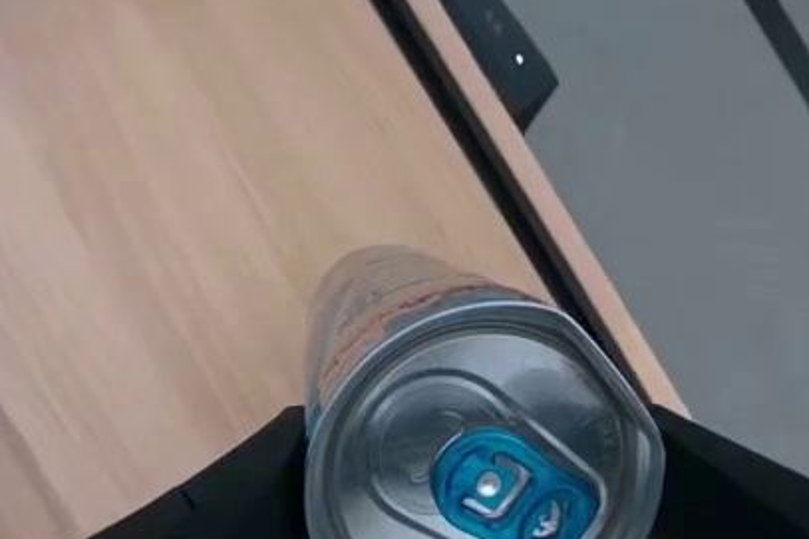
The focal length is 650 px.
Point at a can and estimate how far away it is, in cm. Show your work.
Pixel: (484, 454)
Edge pixels: (309, 446), (661, 452)
Apparent span = √((661 - 309)² + (452 - 446)²) = 352 px
Real span ≈ 5.0 cm
Depth = focal length × real span / apparent span = 650 × 5.0 / 352 = 9.2 cm
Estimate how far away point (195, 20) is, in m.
0.25
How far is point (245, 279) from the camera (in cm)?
24.7
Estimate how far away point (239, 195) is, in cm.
24.9
